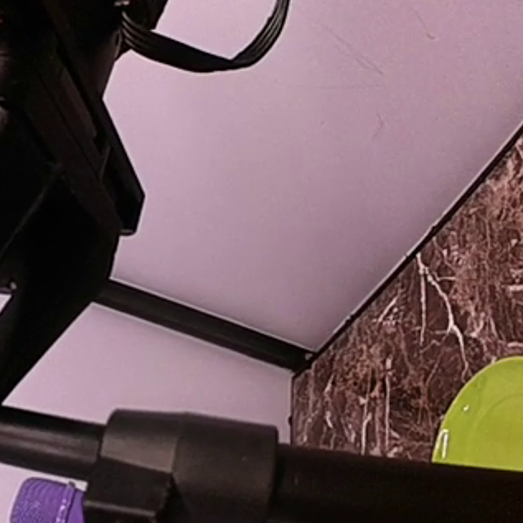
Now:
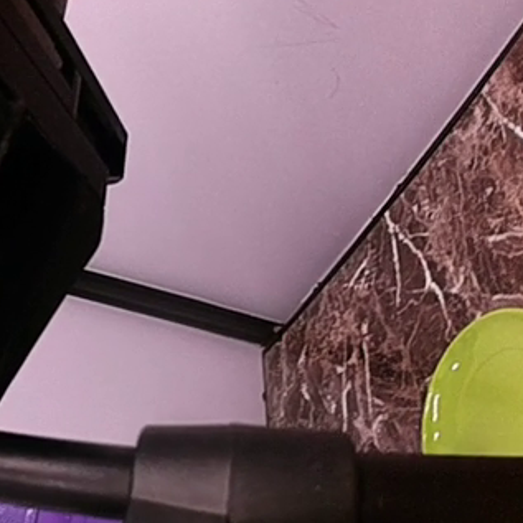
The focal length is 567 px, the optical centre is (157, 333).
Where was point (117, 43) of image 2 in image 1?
[174, 76]
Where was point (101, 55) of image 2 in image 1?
[157, 85]
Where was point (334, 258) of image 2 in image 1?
[366, 293]
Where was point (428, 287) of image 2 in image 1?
[450, 330]
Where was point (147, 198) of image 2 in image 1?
[193, 223]
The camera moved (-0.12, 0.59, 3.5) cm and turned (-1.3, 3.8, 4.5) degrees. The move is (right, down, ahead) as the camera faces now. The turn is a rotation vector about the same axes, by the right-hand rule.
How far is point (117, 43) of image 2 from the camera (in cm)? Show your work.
In image 1: (174, 76)
Lens distortion: too large to triangulate
Depth by eye ≈ 52.3 cm
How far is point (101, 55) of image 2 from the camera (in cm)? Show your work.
In image 1: (157, 85)
Lens distortion: too large to triangulate
Depth by eye ≈ 53.5 cm
